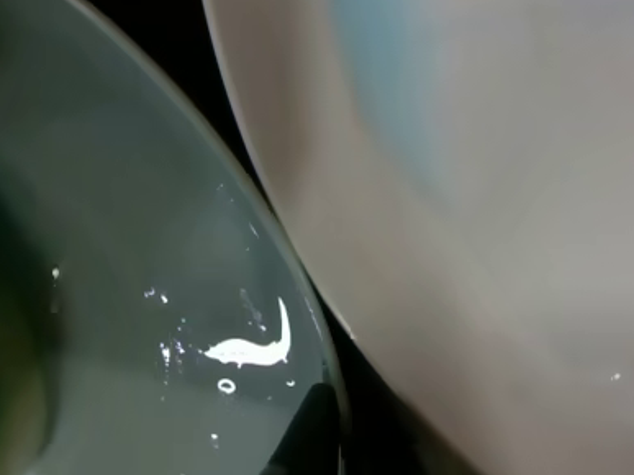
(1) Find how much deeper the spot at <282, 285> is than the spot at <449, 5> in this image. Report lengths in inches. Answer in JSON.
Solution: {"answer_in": 1.0}
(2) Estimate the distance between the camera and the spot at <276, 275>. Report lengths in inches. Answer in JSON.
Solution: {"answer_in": 3.7}
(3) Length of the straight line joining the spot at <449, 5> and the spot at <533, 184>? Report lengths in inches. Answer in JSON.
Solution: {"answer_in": 1.0}
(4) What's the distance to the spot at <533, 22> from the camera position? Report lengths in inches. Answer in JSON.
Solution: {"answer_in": 2.6}
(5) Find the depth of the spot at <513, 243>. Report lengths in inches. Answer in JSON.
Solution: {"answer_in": 3.0}
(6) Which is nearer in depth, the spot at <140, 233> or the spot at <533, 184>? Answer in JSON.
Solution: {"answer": "spot at <533, 184>"}
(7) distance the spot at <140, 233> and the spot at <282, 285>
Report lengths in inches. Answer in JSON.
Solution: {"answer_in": 1.1}
